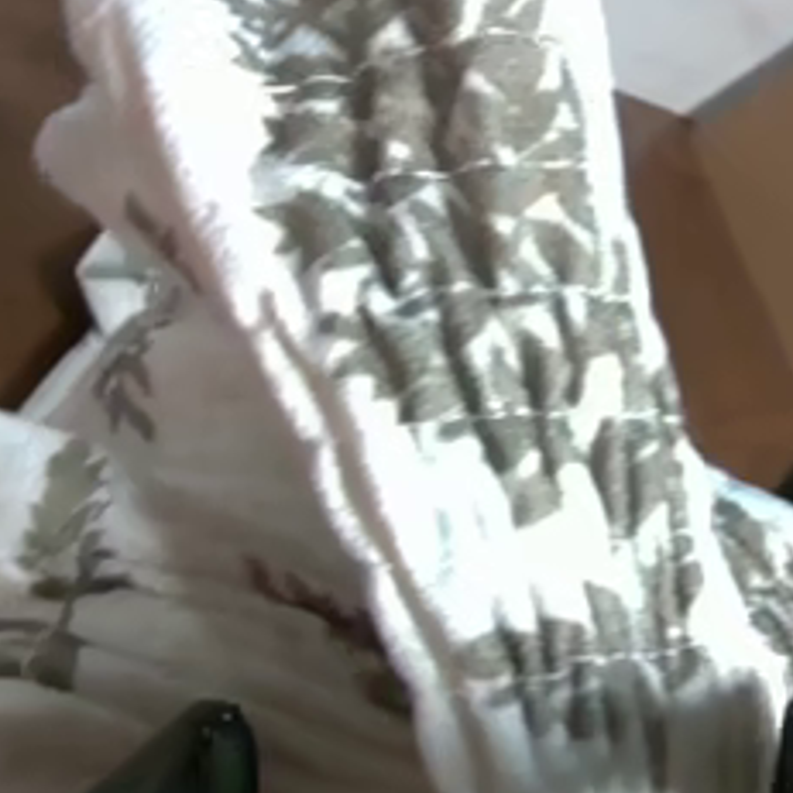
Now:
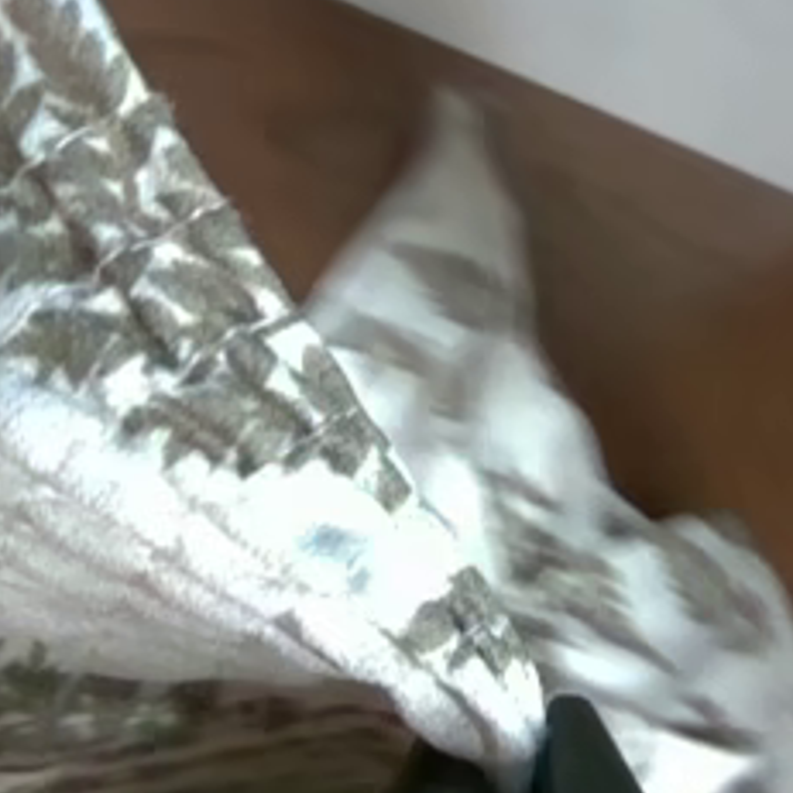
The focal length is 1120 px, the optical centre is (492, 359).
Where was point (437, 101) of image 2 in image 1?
hidden
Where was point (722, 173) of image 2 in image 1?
hidden
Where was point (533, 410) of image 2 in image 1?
hidden
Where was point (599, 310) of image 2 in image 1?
hidden
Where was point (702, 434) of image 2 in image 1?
hidden
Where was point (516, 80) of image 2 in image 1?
out of view
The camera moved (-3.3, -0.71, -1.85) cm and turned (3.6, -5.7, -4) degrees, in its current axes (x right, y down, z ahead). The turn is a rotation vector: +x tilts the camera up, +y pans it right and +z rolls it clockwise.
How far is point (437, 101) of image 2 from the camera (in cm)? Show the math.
Match in image 1: hidden, so can't triangulate
Depth ≈ 65.6 cm
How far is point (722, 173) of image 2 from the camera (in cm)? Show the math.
Match in image 1: hidden, so can't triangulate
Depth ≈ 91.7 cm
